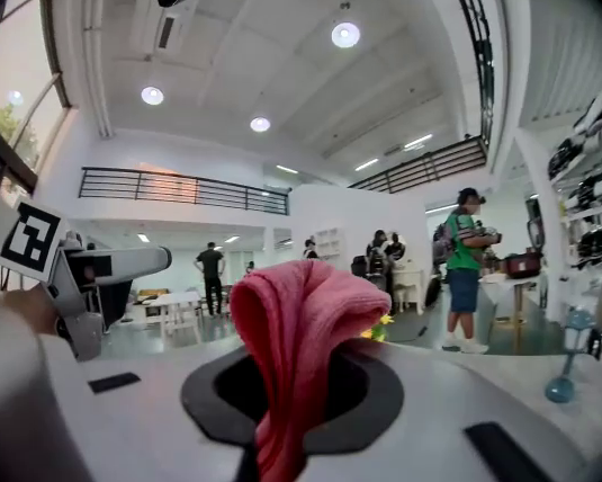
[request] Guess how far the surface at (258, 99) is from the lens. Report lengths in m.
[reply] 3.81
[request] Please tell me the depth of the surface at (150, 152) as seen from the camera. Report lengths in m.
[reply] 3.04
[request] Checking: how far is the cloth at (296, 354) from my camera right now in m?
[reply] 0.07
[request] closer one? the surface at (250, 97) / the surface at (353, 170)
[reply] surface at (250, 97)
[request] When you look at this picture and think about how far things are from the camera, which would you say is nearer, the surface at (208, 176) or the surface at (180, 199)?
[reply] surface at (180, 199)
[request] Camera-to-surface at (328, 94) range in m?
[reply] 3.91
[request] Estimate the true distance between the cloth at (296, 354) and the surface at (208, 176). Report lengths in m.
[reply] 4.97
